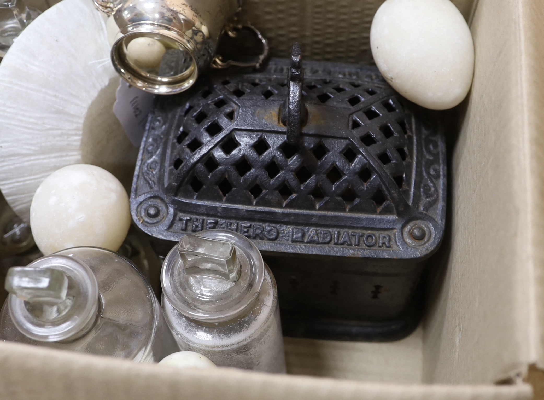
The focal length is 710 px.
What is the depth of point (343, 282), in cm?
53.7
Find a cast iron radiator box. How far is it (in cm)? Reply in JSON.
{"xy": [304, 189], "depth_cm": 49.7}
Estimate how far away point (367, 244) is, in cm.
48.9
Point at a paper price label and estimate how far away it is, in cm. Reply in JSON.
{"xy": [133, 110], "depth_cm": 55.7}
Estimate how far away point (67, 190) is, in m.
0.490
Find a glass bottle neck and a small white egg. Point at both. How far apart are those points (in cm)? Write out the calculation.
Glass bottle neck: pixel (213, 276), depth ≈ 44.4 cm
Small white egg: pixel (79, 209), depth ≈ 48.6 cm
Gap across the image ≈ 10.4 cm
Depth gap = 48.6 − 44.4 = 4.2 cm
Straight-line distance = √(gap across the image² + depth gap²) = √(10.4² + 4.2²) = 11.2 cm
